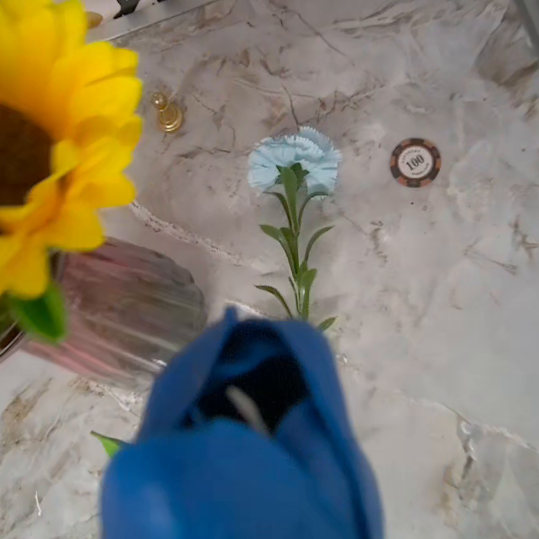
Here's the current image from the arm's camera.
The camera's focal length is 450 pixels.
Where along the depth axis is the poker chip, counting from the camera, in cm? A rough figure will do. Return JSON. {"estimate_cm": 37}
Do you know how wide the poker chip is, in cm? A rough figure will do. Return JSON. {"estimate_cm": 4}
